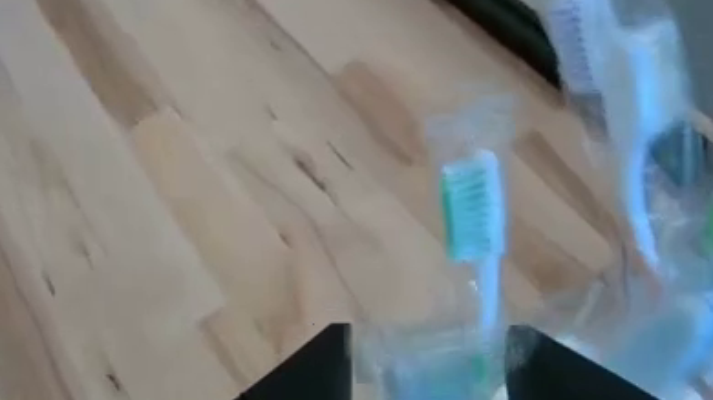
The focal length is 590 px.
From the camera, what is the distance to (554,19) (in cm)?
16.6

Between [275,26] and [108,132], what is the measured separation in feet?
0.436

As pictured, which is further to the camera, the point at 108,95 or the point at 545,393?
the point at 108,95

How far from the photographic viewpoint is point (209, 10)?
442 millimetres

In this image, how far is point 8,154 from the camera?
0.406 m

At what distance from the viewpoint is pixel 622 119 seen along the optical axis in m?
0.154

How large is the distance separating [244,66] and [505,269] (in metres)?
0.223

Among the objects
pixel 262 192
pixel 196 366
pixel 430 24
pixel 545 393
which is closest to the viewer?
pixel 545 393

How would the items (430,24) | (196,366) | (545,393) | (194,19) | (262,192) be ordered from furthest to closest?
(194,19) → (430,24) → (262,192) → (196,366) → (545,393)

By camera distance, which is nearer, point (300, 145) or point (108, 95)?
point (300, 145)

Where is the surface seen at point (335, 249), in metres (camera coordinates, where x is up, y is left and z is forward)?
(-0.028, 0.011, 0.327)

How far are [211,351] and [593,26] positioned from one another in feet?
0.794

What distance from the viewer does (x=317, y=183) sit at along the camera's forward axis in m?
0.351

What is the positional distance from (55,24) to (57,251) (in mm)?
200

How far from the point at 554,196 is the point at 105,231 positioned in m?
0.263

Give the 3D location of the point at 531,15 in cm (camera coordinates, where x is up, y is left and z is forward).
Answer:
(11.0, -10.5, 36.1)

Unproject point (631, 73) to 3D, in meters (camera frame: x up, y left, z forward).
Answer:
(0.030, -0.067, 0.144)

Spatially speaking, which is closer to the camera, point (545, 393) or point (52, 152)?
point (545, 393)

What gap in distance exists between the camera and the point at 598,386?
0.076 m

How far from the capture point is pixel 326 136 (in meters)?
0.367

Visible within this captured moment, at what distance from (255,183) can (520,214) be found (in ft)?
0.509

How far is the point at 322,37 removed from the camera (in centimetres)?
40.9

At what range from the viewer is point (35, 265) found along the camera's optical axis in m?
0.356
